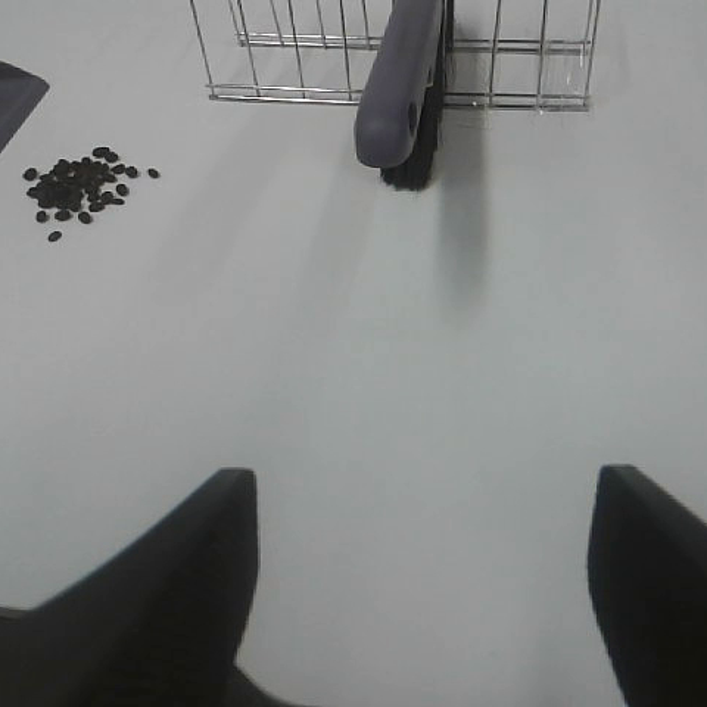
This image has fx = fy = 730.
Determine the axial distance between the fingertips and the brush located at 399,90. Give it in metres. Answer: 0.274 m
